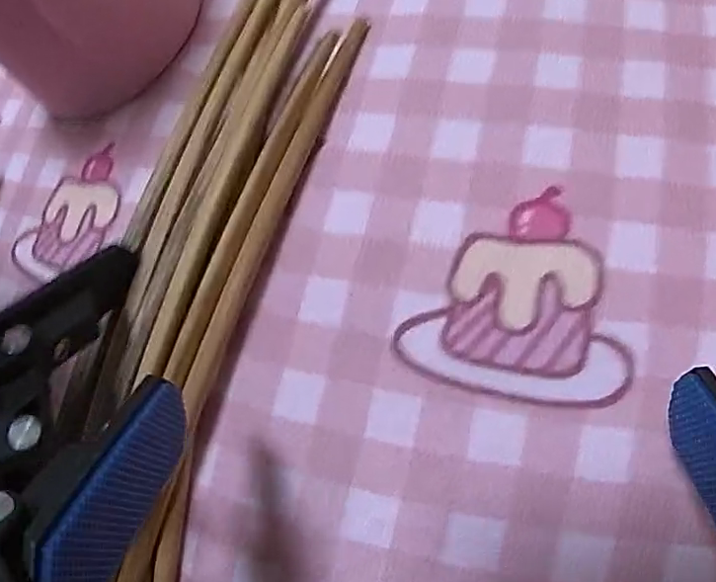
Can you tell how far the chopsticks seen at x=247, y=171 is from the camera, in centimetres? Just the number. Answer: 16.5
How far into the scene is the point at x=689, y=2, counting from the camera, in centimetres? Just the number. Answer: 14.3
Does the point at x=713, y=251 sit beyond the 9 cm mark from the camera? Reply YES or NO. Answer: YES
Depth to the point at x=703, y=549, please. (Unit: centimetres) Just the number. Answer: 10.8
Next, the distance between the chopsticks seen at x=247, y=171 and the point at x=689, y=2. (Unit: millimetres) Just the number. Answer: 138
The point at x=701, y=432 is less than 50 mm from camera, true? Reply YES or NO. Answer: NO
